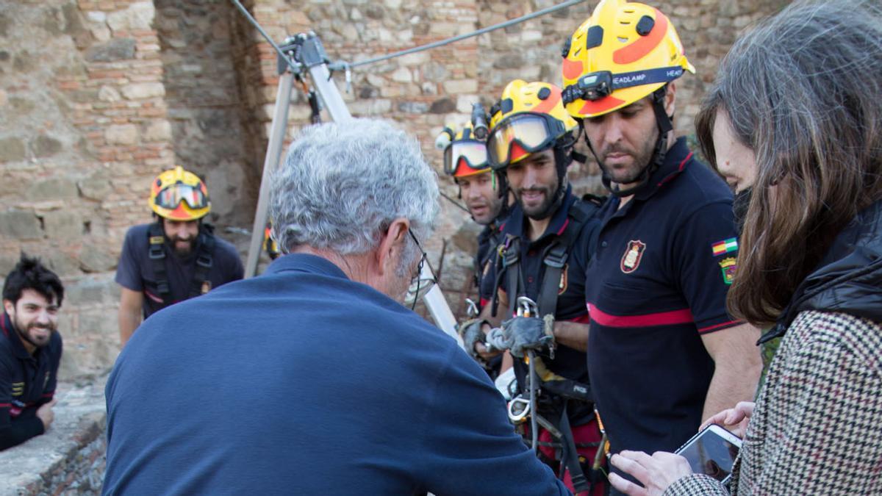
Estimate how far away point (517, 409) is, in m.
3.189
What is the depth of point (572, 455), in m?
2.988
